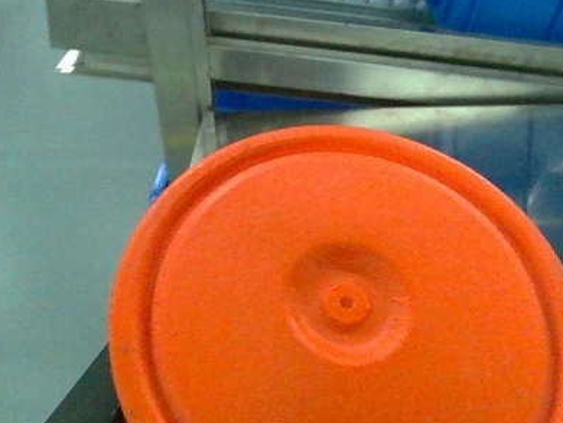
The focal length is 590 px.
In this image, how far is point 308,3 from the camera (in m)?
0.839

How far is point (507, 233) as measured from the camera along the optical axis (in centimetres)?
6.7

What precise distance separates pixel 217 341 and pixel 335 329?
0.043 ft

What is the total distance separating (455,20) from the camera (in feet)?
2.374

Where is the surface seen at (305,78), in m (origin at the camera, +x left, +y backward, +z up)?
(-0.026, -0.667, 0.155)

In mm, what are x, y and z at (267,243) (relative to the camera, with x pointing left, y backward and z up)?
(2, -65, -3)

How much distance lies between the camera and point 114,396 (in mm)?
70

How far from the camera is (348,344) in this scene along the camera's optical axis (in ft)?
0.214

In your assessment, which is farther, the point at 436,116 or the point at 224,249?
the point at 436,116

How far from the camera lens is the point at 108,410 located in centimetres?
6.8

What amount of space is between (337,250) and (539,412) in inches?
1.10

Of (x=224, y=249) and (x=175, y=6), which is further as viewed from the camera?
(x=175, y=6)

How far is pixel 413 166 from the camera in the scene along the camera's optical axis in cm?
6.7

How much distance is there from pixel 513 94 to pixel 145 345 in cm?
69.3

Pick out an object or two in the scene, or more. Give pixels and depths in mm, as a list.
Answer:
- orange round lid [352, 325]: 66 mm

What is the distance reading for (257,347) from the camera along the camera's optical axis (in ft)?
0.212

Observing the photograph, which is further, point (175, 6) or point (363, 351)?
point (175, 6)
